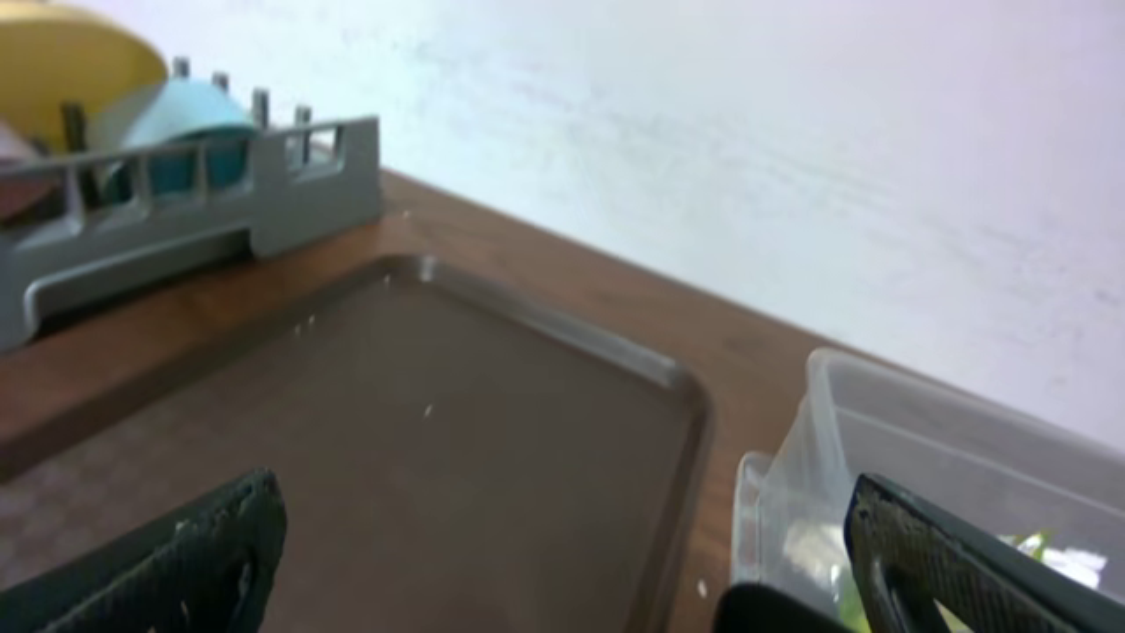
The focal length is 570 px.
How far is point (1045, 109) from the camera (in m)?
0.454
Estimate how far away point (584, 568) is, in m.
0.285
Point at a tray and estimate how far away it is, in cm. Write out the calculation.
Pixel: (479, 436)
Endpoints: (78, 443), (707, 443)
Size in pixels = 707 - 78 = 629 px
Real size ≈ 35.3 cm
Distance from the camera = focal length * real size / size in pixels = 570 * 35.3 / 629 = 32.0 cm
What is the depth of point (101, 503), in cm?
25.2
